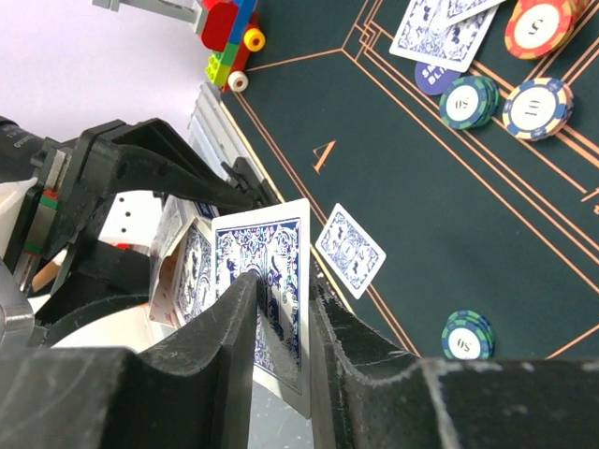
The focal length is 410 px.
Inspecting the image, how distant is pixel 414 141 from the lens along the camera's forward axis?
0.37m

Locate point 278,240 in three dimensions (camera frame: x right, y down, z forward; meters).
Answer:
(-0.007, 0.005, 0.136)

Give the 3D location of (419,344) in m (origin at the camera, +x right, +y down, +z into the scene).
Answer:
(0.109, 0.109, 0.371)

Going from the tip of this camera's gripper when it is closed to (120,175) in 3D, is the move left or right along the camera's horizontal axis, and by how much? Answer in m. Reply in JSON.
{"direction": "left", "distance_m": 0.069}

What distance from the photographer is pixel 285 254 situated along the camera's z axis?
132 millimetres

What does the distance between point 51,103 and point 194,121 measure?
23.3 cm

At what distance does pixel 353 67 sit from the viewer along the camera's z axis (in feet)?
1.42

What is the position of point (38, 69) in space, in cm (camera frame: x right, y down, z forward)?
(-38.0, -22.6, 57.4)

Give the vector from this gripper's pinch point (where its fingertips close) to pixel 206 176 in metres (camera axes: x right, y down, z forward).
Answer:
(-0.048, -0.057, 0.096)

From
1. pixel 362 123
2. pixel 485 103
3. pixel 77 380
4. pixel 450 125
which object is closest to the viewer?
pixel 77 380

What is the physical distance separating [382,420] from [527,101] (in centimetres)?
29.8

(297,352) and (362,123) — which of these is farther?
(362,123)

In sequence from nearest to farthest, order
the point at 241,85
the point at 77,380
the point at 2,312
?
the point at 77,380 → the point at 2,312 → the point at 241,85

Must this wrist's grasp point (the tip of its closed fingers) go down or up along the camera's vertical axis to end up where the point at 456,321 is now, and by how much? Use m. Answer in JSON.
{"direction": "down", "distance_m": 0.051}

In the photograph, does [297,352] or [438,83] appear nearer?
[297,352]

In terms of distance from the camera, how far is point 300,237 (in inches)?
5.07

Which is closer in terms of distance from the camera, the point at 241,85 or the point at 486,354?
the point at 486,354

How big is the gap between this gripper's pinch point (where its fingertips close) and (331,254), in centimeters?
31.8

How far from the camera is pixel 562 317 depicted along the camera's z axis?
0.28 m

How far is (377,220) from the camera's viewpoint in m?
0.41

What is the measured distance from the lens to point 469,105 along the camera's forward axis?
1.046 ft

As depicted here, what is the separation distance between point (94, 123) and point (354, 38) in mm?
475

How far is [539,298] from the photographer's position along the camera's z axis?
293 millimetres

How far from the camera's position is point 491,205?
1.046 feet

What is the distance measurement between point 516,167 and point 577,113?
50 millimetres

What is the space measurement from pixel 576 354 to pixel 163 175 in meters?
0.29

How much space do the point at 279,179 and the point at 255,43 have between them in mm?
197
